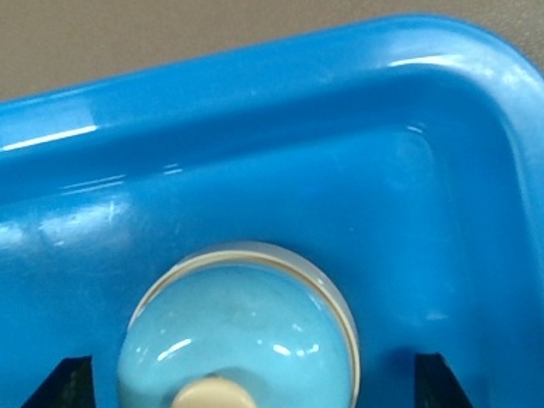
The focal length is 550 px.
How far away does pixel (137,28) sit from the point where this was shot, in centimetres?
16 cm.
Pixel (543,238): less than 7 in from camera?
Yes.
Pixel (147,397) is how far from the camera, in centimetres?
13 cm.
